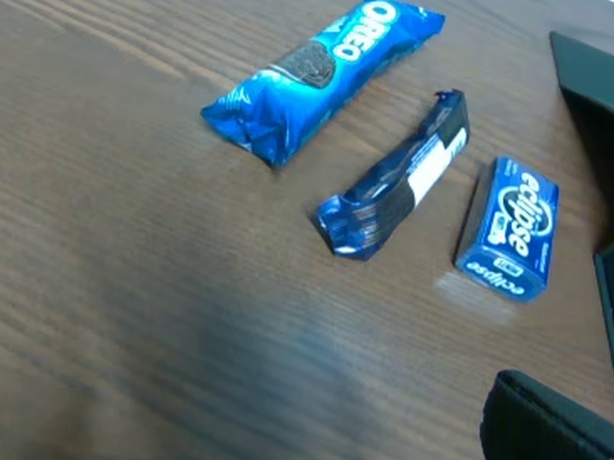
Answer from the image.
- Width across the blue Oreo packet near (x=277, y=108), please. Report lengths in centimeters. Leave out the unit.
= 3.8
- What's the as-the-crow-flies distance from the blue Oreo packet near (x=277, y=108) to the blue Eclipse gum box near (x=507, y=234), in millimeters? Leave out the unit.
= 129
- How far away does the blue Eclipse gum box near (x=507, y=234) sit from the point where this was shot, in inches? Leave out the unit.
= 10.5
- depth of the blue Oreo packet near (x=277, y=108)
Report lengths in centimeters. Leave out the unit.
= 25.9
